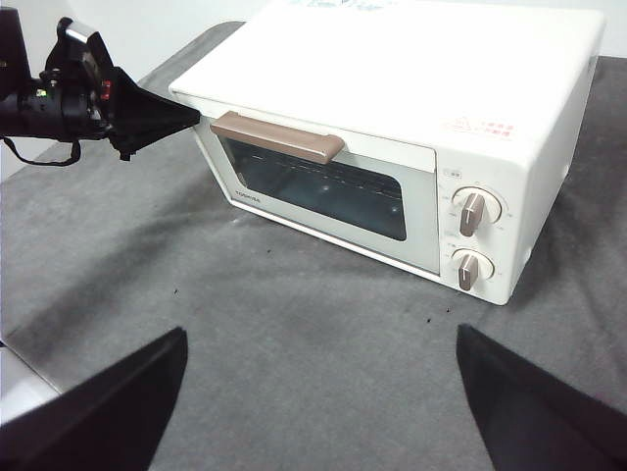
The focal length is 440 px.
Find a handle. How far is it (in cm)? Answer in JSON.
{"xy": [314, 147], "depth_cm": 36.2}
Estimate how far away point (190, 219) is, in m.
0.62
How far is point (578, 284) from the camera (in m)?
0.44
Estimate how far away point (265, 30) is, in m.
0.49
